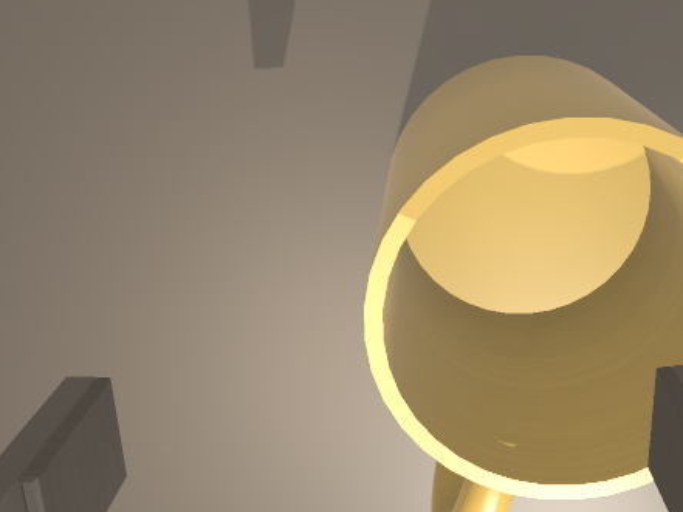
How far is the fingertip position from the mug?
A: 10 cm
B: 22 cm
A
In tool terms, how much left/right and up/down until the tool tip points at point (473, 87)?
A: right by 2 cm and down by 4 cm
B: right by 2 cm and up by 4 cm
B
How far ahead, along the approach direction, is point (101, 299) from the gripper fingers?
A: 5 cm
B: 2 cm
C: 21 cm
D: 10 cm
D
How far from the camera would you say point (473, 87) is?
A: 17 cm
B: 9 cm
A
